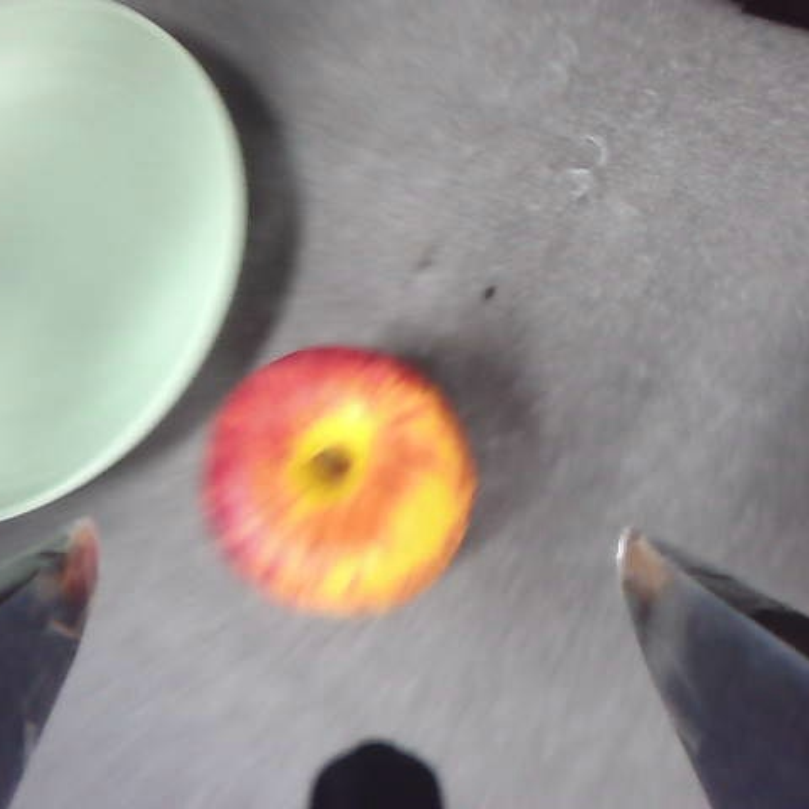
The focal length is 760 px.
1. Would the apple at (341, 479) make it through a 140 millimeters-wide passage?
yes
